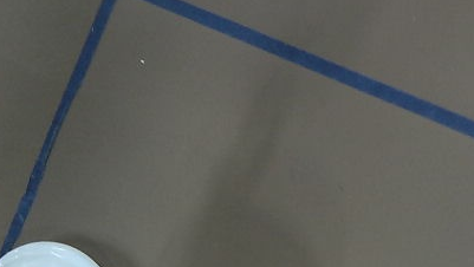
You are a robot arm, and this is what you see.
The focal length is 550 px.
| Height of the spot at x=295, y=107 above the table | 0.00 meters |
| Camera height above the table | 0.36 meters |
